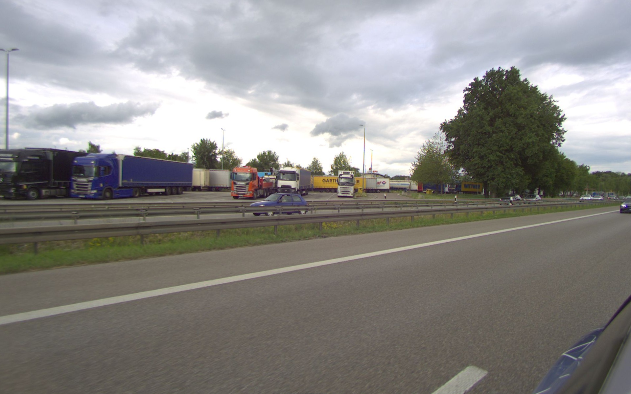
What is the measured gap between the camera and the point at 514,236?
1126cm

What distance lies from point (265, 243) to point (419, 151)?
208 feet

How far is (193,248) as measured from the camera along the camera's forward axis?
26.5 feet

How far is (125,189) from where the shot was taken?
100 ft

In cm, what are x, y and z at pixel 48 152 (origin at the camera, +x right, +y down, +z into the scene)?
(-2169, -324, 2687)

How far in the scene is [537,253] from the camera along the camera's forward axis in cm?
831

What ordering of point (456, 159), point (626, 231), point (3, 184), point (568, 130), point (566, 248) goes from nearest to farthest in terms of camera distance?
point (566, 248)
point (626, 231)
point (3, 184)
point (568, 130)
point (456, 159)

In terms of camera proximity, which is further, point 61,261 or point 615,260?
point 615,260

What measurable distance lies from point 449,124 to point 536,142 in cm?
1534

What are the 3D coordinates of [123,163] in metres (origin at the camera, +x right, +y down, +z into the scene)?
(-17.29, -2.64, 30.09)

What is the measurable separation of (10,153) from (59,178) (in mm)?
3951

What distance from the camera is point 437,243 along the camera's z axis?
9.79m

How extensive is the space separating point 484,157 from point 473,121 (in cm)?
902

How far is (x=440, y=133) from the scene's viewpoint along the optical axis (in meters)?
65.5

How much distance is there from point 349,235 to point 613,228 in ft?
41.3

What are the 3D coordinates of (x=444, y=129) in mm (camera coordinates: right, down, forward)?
(26406, -12178, 64678)

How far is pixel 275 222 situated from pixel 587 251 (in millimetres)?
8476

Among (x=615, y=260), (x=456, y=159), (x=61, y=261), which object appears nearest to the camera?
(x=61, y=261)

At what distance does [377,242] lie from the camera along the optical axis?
9772 millimetres

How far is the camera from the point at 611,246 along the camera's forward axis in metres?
9.43

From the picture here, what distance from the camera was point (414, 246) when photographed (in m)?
9.10

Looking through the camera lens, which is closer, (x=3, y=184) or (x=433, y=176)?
(x=3, y=184)

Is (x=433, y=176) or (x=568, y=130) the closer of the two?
(x=568, y=130)
